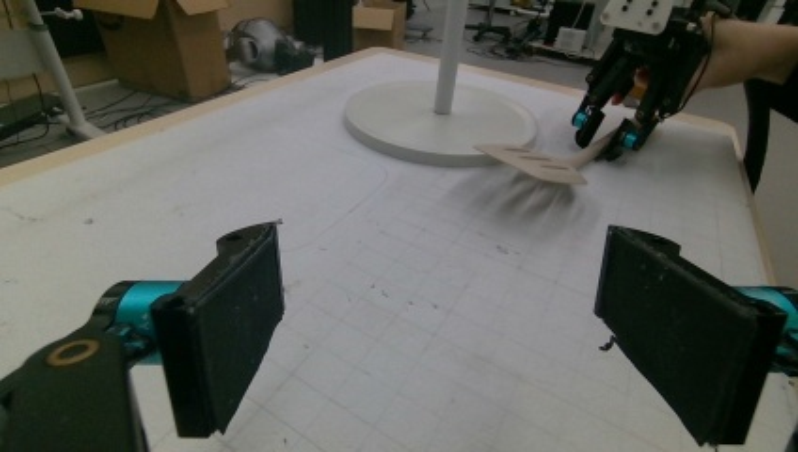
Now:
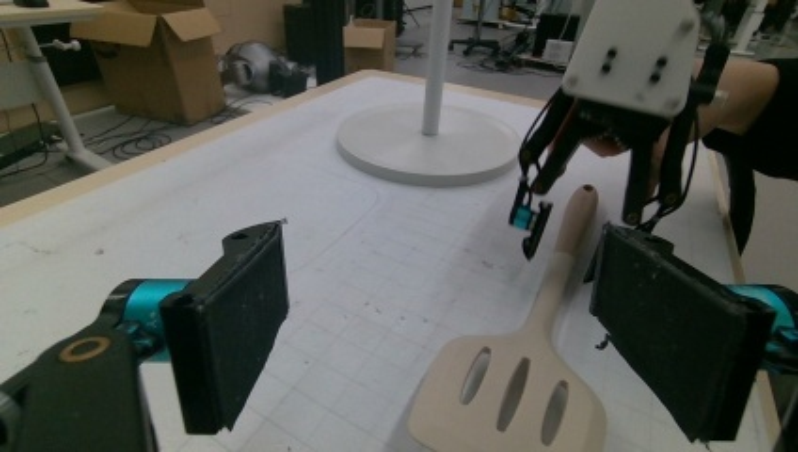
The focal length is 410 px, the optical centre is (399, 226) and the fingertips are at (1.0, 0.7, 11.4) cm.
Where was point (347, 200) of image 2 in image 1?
[353, 177]
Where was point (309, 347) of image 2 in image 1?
[310, 330]
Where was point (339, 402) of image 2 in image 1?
[341, 390]
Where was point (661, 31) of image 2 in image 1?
out of view
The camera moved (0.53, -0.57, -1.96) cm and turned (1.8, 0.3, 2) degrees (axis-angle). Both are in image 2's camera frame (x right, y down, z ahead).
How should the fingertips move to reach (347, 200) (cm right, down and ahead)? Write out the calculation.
Match in image 1: (353, 177)
Lens distortion: small
With the camera's turn undone = (353, 177) rotated by (-1.8, -0.3, -2) degrees = (350, 192)
Parallax in y = 192 - 200 = -8 px, too small to triangulate
Estimated depth ~ 36.4 cm
Right of the camera = (x - centre x) * depth / focal length = (347 - 399) * 36.4 / 410 = -4.6 cm
Down from the camera = (y - centre y) * depth / focal length = (200 - 226) * 36.4 / 410 = -2.3 cm
Offset = (right, down, depth) - fingertips = (-4.6, -2.3, 36.4) - (1.0, 0.7, 11.4) = (-5.6, -3.0, 25.0) cm
If I closed now, would that point be between the fingertips? no
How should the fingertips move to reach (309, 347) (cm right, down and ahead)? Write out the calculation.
Match in image 1: (310, 330)
Lens distortion: small
With the camera's turn undone = (310, 330) rotated by (-1.8, -0.3, -2) degrees = (311, 347)
Parallax in x = 311 - 309 = 2 px, too small to triangulate
Estimated depth ~ 23.4 cm
Right of the camera = (x - centre x) * depth / focal length = (309 - 399) * 23.4 / 410 = -5.1 cm
Down from the camera = (y - centre y) * depth / focal length = (347 - 226) * 23.4 / 410 = 6.9 cm
Offset = (right, down, depth) - fingertips = (-5.1, 6.9, 23.4) - (1.0, 0.7, 11.4) = (-6.1, 6.2, 12.0) cm
If I closed now, would that point be between the fingertips? no
